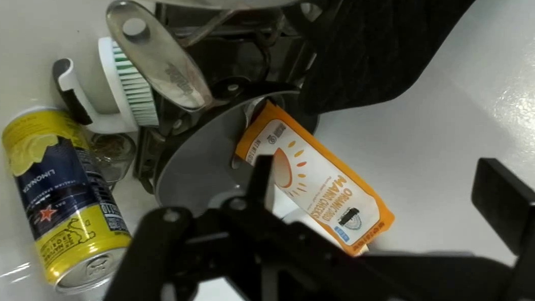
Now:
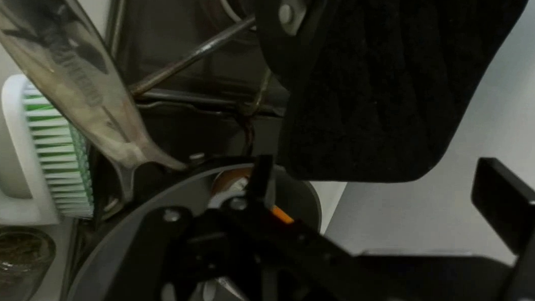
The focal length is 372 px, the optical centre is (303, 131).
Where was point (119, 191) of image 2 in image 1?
[184, 118]
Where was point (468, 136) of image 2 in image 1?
[443, 52]
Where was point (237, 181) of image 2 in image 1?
[259, 96]
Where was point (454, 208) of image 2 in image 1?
[422, 105]
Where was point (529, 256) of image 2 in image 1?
on the gripper
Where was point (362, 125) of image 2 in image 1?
[356, 75]
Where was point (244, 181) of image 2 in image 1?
[264, 96]
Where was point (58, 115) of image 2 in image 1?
[139, 71]
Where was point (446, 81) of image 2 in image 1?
[425, 32]
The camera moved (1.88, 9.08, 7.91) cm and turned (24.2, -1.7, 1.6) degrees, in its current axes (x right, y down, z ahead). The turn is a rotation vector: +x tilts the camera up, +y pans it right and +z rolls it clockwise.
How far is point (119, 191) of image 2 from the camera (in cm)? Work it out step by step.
In image 1: (184, 118)
Lens distortion: small
Without the rotation = (184, 118) rotated by (-24.2, 1.7, -1.6) degrees = (189, 286)
Disparity in y = 286 - 191 = 95 px
Pixels from centre = 286 - 131 = 155 px
Depth = (focal length × move down - pixels from centre × move ahead) / disparity = (372 × 9.08 - 155 × 7.91) / 95 = (3377.76 - 1226.05) / 95 = 2151.71 / 95 = 22.6 cm
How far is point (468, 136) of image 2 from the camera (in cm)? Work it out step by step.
In image 1: (443, 52)
Lens distortion: small
Without the rotation = (443, 52) rotated by (-24.2, 1.7, -1.6) degrees = (456, 207)
Disparity in y = 207 - 136 = 71 px
Pixels from centre = 207 - 131 = 76 px
Depth = (focal length × move down - pixels from centre × move ahead) / disparity = (372 × 9.08 - 76 × 7.91) / 71 = (3377.76 - 601.16) / 71 = 2776.6 / 71 = 39.1 cm
